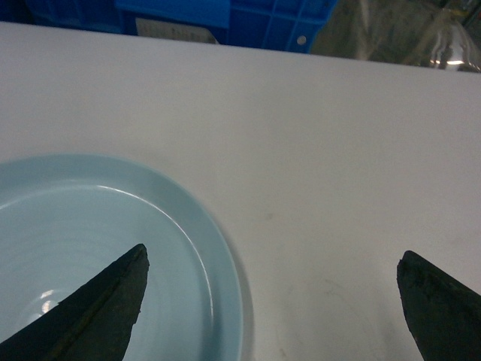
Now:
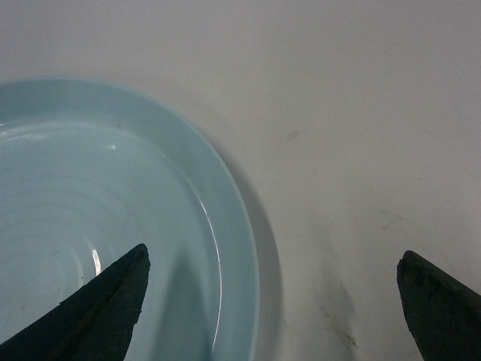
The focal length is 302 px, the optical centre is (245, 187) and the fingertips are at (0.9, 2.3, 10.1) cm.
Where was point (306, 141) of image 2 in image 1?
[278, 222]
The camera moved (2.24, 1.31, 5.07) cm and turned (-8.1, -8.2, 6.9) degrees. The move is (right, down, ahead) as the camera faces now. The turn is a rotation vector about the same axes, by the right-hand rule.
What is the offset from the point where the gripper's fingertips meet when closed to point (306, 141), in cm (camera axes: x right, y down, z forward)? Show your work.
In image 1: (278, 222)
Lens distortion: small
With the camera's turn undone = (278, 222) rotated by (8.1, 8.2, -6.9) degrees = (324, 173)
Parallax in y = 173 - 141 = 32 px
Pixels from centre = 173 - 187 = -14 px
Depth = (focal length * move down - pixels from centre * move ahead) / parallax = (302 * 1.31 - (-14) * 5.07) / 32 = (395.62 - (-70.98)) / 32 = 466.6 / 32 = 14.6 cm
Right of the camera = (x - centre x) * depth / focal length = (306 - 245) * 14.6 / 302 = 2.9 cm
Down from the camera = (y - centre y) * depth / focal length = (141 - 187) * 14.6 / 302 = -2.2 cm
From the fingertips = (right, down, depth) - fingertips = (2.9, -2.2, 14.6) - (0.9, 2.3, 10.1) = (2.0, -4.5, 4.5) cm
Would the fingertips close on that exact spot? no
